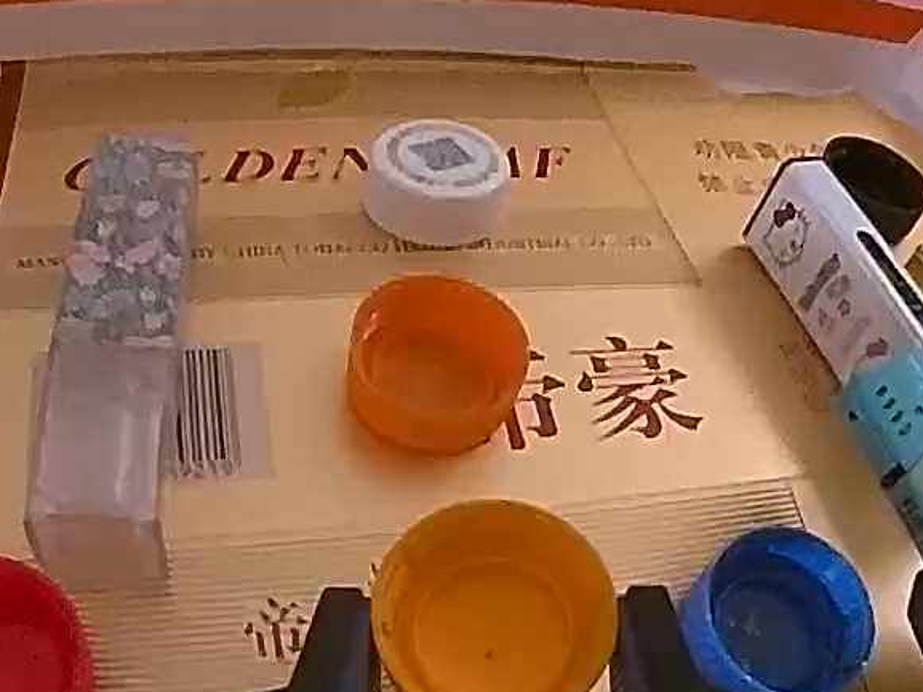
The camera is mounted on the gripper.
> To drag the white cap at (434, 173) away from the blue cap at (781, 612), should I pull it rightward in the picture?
no
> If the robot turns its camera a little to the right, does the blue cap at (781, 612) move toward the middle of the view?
yes
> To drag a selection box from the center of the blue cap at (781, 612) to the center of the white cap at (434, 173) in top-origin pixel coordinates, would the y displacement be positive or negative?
negative
